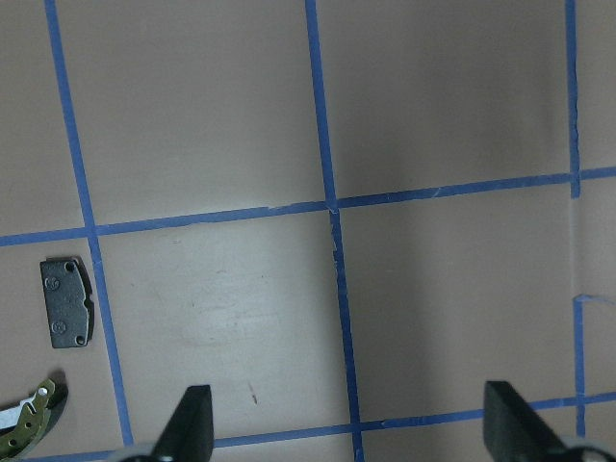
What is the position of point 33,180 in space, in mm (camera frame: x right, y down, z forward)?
(-271, -51, 435)

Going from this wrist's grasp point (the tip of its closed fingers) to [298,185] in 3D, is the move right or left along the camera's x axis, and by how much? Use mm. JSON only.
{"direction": "left", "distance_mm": 24}

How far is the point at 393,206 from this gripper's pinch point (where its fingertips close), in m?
0.305

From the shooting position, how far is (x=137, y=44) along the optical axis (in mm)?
420

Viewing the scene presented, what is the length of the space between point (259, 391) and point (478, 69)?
0.390 meters

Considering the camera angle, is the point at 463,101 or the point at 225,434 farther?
the point at 225,434

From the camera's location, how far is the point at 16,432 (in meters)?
0.449

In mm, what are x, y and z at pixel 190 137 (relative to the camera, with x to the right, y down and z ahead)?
(-117, -93, 432)

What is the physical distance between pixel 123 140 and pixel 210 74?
105mm

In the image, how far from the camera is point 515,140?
1.436 ft

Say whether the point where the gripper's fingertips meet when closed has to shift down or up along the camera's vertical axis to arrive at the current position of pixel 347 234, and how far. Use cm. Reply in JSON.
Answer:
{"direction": "up", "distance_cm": 5.6}

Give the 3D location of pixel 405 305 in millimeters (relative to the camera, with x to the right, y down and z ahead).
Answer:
(98, 75, 459)

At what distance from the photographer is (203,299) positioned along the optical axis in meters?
0.454

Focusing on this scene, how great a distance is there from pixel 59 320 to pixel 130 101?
22.7 centimetres

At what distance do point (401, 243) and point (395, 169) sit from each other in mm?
74

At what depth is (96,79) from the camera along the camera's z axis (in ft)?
1.389

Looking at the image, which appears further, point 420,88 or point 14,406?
point 14,406

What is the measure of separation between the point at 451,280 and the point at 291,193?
0.186 metres

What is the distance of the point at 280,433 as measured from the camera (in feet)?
1.559

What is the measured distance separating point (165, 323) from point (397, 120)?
31.0 centimetres

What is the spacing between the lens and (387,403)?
1.552 ft

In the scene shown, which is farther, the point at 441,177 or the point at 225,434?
the point at 225,434

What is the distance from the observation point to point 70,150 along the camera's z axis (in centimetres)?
43.2

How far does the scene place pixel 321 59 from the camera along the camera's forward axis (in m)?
0.425

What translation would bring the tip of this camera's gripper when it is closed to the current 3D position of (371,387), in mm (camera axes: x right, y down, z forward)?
(51, 105, 310)
